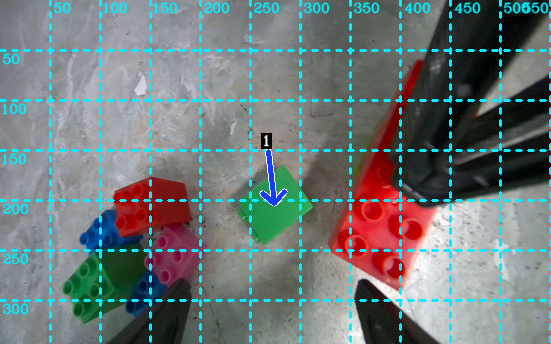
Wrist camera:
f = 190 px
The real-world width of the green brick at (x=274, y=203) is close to 4 centimeters.
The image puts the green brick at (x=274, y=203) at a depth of 12 centimeters.
